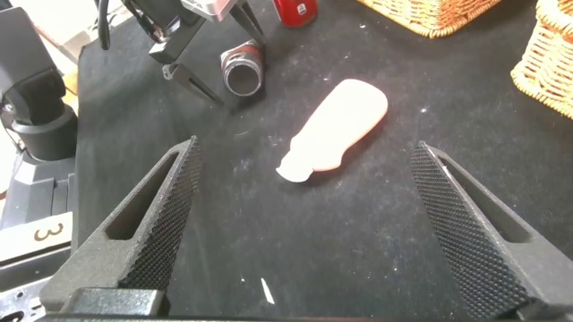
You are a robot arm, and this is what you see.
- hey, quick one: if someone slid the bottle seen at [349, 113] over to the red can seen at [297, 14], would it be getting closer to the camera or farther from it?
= farther
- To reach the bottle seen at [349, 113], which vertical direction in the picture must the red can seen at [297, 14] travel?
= down
